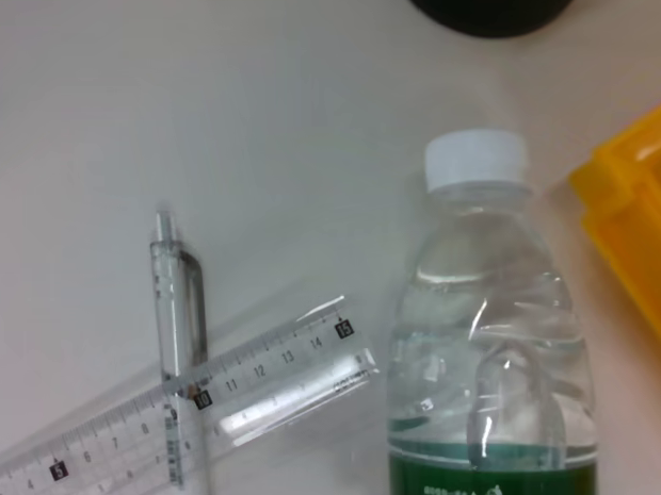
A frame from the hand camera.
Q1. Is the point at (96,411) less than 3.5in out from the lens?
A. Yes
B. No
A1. B

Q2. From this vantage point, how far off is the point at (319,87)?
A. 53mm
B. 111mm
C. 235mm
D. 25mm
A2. C

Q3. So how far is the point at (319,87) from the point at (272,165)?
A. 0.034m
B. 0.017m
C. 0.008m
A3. A

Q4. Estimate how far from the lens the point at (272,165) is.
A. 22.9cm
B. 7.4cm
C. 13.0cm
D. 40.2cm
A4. A

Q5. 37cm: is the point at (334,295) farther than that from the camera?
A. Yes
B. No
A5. B

